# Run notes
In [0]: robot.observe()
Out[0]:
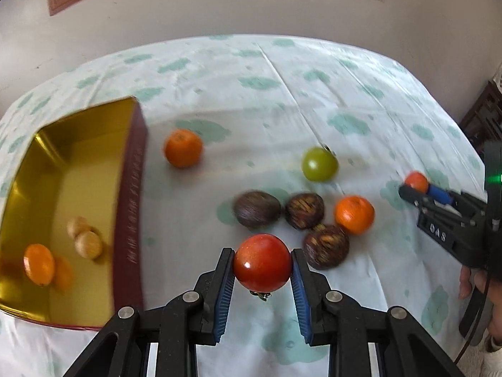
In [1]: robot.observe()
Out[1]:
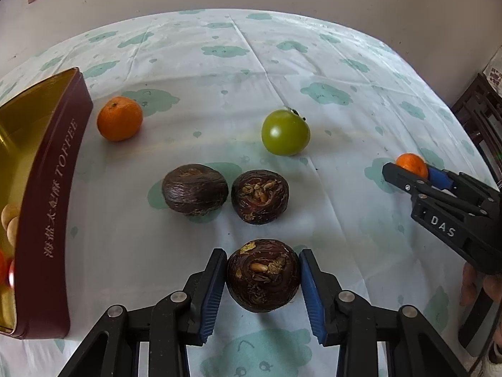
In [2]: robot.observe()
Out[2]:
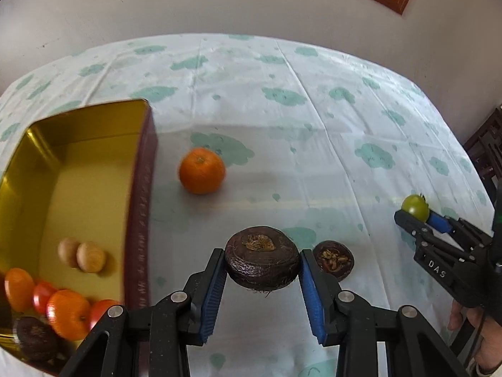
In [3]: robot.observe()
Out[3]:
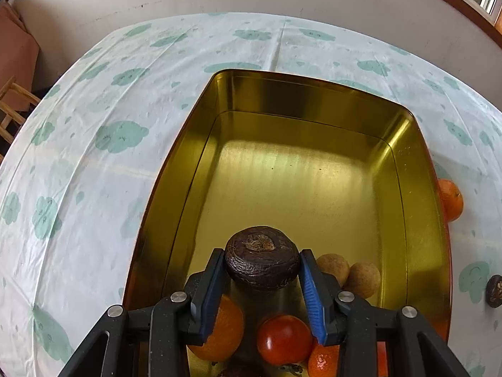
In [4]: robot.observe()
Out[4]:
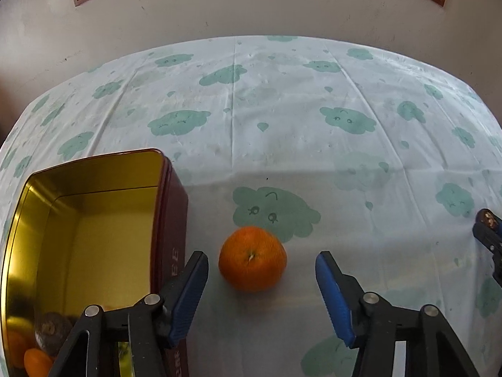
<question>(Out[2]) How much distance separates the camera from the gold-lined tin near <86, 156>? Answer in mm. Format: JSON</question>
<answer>{"value_mm": 182}</answer>
